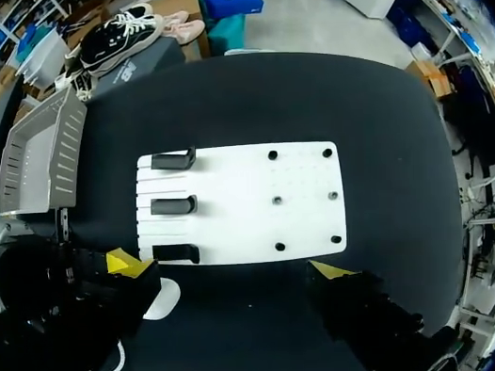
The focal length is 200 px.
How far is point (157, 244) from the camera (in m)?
0.261
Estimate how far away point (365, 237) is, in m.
0.245
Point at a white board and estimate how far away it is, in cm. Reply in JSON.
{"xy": [247, 174], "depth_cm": 26.4}
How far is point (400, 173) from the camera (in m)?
0.253
